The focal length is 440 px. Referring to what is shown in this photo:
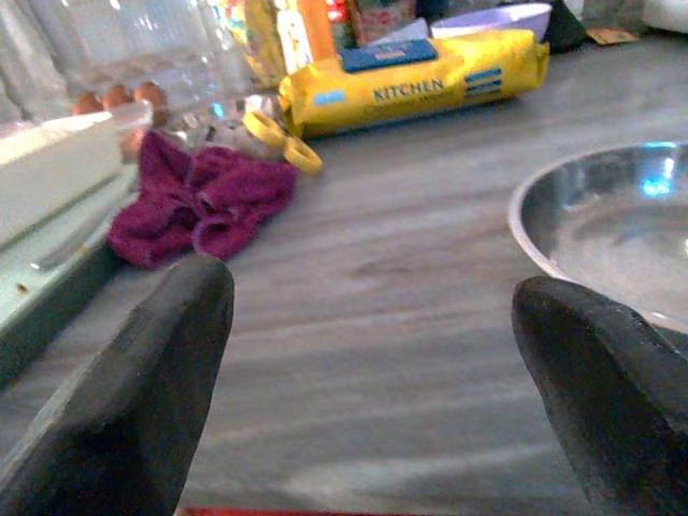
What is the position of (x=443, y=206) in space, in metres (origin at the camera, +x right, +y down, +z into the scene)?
(0.057, -0.030, 0.266)

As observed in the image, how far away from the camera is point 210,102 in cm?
64.3

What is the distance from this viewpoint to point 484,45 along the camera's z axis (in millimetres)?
384

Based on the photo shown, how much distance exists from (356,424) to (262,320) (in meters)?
0.077

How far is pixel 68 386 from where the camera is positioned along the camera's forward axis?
0.197 feet

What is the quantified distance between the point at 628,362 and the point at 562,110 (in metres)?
0.367

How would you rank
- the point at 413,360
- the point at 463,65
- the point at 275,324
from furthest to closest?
the point at 463,65, the point at 275,324, the point at 413,360

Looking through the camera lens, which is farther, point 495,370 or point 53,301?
point 53,301

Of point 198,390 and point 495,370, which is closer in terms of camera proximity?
point 198,390

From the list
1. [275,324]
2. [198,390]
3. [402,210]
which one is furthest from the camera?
[402,210]

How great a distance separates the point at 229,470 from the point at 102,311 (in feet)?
0.475

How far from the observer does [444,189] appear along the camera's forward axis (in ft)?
0.936

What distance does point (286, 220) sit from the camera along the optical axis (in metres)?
0.293

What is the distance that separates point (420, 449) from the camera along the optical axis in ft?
0.455

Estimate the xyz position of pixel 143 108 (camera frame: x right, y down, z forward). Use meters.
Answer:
(-0.253, -0.182, 0.530)

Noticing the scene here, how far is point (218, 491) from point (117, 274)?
0.591 ft

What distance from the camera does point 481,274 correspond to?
0.205 meters

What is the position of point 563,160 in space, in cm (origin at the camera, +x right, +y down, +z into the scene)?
(10.8, -4.8, 21.8)

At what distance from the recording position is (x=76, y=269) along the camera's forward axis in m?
0.253

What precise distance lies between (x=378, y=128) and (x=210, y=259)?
353 mm

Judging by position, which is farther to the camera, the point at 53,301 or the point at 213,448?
the point at 53,301

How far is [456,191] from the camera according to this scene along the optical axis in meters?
0.279

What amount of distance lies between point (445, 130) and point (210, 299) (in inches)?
13.29
